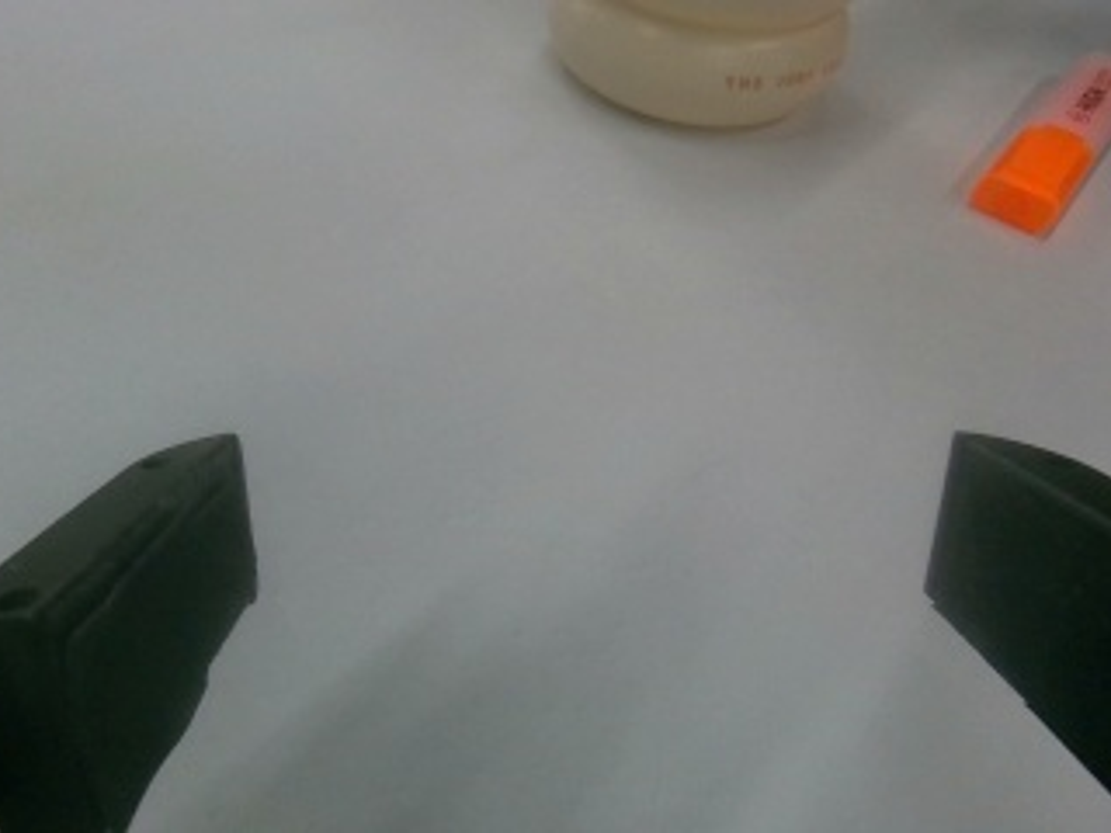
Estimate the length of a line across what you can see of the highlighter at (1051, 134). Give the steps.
Real span ~ 2.4 cm
Opposite edges: (1029, 119), (1092, 162)
Apparent span = sqrt((1092 - 1029)**2 + (162 - 119)**2) = 76 px
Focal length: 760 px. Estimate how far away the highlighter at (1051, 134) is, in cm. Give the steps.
Depth = focal length * real span / apparent span = 760 * 2.4 / 76 = 24.0 cm
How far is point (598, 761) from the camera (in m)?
0.126
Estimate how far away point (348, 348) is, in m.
0.178
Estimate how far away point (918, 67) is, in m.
0.292
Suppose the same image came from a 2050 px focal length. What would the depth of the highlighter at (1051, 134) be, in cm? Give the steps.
Depth = focal length * real span / apparent span = 2050 * 2.4 / 76 = 64.7 cm
